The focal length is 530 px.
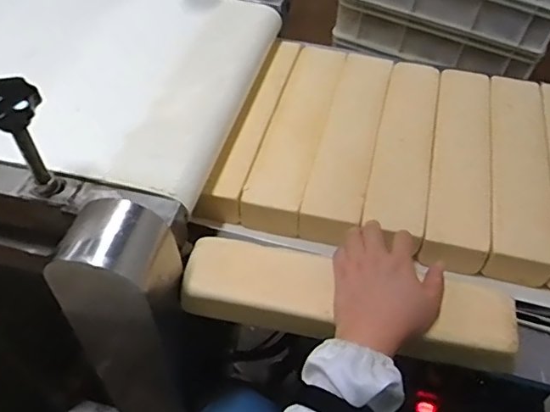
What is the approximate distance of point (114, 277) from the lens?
0.469m

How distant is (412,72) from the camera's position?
0.823 metres

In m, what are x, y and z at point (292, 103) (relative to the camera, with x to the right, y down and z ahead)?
(0.026, -0.151, 0.781)

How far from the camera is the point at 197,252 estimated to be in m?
0.601

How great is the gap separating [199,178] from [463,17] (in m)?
1.164

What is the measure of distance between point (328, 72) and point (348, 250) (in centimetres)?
36.6

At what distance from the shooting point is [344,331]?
53.5 centimetres

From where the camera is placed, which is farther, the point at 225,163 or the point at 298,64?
the point at 298,64

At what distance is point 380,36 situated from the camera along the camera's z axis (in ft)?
5.350

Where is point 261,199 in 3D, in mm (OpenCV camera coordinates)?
(-16, -8, 664)

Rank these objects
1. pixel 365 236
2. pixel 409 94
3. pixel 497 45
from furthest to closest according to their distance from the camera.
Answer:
pixel 497 45 → pixel 409 94 → pixel 365 236

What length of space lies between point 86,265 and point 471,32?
137.6 centimetres

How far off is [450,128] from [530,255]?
226mm

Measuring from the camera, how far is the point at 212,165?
66.6cm

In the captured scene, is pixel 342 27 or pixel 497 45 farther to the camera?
pixel 342 27

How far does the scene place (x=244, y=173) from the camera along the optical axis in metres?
0.690

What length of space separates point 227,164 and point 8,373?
0.667 m

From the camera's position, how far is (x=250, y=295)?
56.6 centimetres

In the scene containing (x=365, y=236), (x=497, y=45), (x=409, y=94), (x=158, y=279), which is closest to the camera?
(x=158, y=279)

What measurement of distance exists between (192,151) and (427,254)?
1.024 feet

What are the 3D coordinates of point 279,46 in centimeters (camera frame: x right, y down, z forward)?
(0.8, -26.1, 86.6)

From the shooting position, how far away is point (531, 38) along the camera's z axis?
1.433 metres

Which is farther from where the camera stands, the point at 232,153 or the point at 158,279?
the point at 232,153
